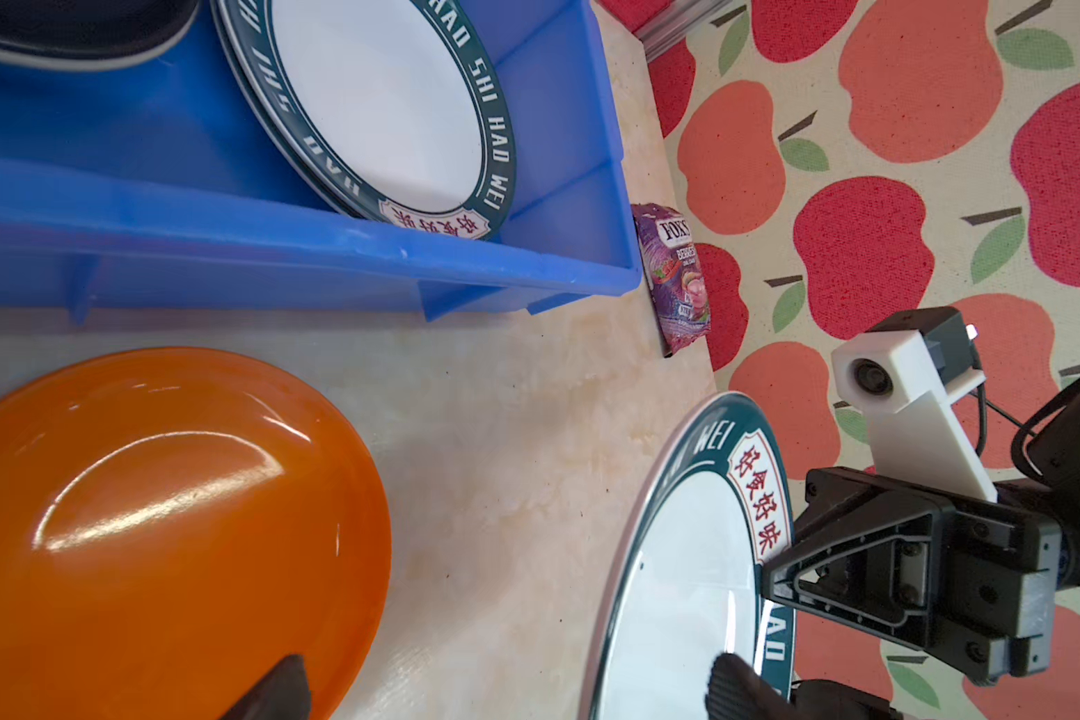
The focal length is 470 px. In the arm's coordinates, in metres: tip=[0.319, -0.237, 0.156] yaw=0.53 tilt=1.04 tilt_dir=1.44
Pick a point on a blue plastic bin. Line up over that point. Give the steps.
Blue plastic bin: pixel (45, 189)
Spot straight below the gripper: (250, 619)
Gap right in the picture ≈ -0.082 m
Gap up in the picture ≈ 0.086 m
Picture right, in the arm's axes = (cos(yaw), sin(yaw)) = (cos(0.53), sin(0.53)) = (0.863, 0.506)
Picture up, in the arm's axes = (-sin(yaw), cos(yaw)) = (-0.506, 0.863)
Move = gap right * picture right + gap up * picture up = -0.082 * (0.863, 0.506) + 0.086 * (-0.506, 0.863) = (-0.114, 0.033) m
New position = tip + move = (0.319, -0.237) + (-0.114, 0.033) = (0.205, -0.204) m
Length of the move = sqrt((-0.114)^2 + 0.033^2) = 0.119 m
Lined up before the move (within 0.02 m)? 0.119 >= 0.02, so no
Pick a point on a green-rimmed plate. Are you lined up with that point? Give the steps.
Green-rimmed plate: pixel (370, 79)
Spot straight below the gripper: (250, 619)
Gap right in the picture ≈ 0.019 m
Gap up in the picture ≈ 0.260 m
Picture right, in the arm's axes = (cos(yaw), sin(yaw)) = (cos(0.53), sin(0.53)) = (0.863, 0.506)
Picture up, in the arm's axes = (-sin(yaw), cos(yaw)) = (-0.506, 0.863)
Move = gap right * picture right + gap up * picture up = 0.019 * (0.863, 0.506) + 0.260 * (-0.506, 0.863) = (-0.115, 0.234) m
New position = tip + move = (0.319, -0.237) + (-0.115, 0.234) = (0.204, -0.003) m
Length of the move = sqrt((-0.115)^2 + 0.234^2) = 0.261 m
Lined up (within 0.02 m)? 0.261 >= 0.02, so no
